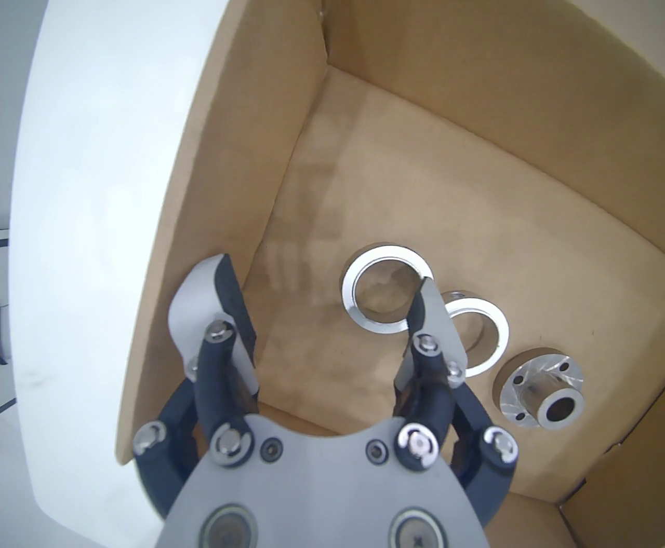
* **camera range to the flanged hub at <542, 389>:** 13.6 cm.
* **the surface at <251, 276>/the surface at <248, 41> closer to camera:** The surface at <248, 41>.
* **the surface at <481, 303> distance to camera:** 12.9 cm.
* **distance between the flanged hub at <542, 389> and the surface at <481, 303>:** 6.7 cm.
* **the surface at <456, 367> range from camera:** 8.2 cm.
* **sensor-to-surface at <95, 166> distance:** 13.2 cm.
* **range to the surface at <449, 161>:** 12.4 cm.
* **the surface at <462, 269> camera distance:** 13.8 cm.
